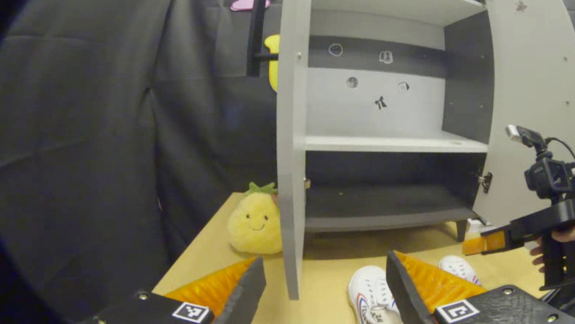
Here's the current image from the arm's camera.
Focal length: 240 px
Checking the point at (384, 84) against the point at (171, 179), the farther from the camera turns out to be the point at (171, 179).
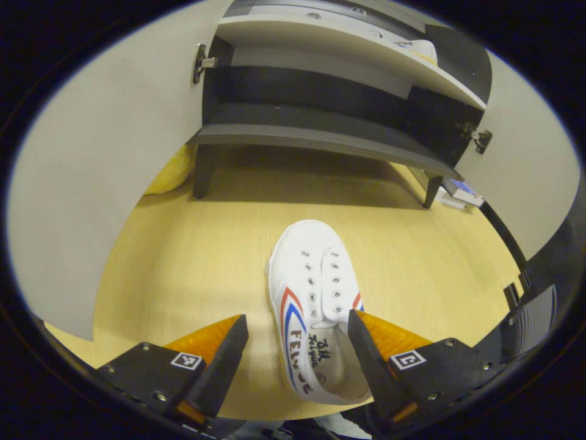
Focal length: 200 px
Checking the point at (155, 276) against the point at (184, 321), the farther from the camera turns out to be the point at (155, 276).
